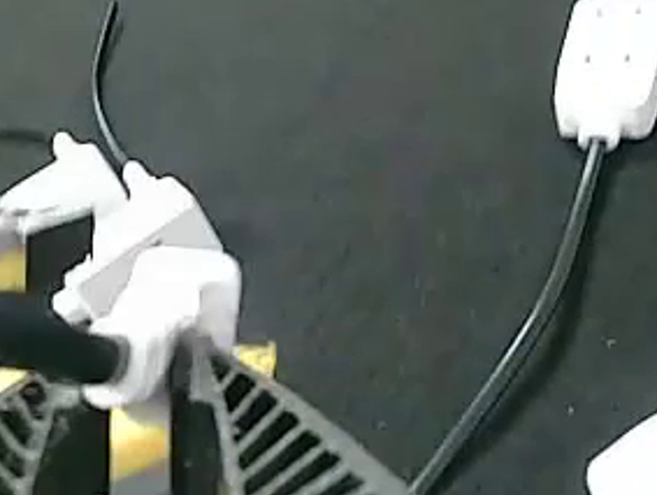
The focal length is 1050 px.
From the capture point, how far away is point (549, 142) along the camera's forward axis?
1.059 feet

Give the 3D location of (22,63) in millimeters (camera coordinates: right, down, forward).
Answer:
(-127, -77, 426)

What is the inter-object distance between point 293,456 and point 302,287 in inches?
8.23

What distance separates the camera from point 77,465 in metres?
0.11

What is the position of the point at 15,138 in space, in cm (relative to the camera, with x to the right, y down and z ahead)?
(-12.2, -4.2, 39.8)

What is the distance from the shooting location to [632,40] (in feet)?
1.05

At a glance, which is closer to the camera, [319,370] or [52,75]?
[319,370]

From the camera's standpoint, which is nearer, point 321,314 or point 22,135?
point 321,314

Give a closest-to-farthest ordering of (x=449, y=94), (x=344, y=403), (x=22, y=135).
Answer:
1. (x=344, y=403)
2. (x=449, y=94)
3. (x=22, y=135)

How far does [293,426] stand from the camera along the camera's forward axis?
0.364ft

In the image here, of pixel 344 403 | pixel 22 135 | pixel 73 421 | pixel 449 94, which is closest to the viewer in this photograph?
pixel 73 421

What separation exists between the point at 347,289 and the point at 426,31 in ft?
0.35

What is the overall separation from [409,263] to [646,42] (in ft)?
0.31

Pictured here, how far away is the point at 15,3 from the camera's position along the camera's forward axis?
1.495ft

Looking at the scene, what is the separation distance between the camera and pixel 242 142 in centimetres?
35.9

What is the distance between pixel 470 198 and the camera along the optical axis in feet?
1.04

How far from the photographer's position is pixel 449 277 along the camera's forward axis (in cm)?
30.3

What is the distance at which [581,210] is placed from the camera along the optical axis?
11.90 inches

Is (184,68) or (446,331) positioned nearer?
(446,331)

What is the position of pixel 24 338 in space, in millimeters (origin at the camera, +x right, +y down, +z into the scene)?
(-32, 10, 109)

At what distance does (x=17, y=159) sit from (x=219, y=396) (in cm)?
29.9

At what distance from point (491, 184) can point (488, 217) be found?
0.48 inches

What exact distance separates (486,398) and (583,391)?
0.02 metres
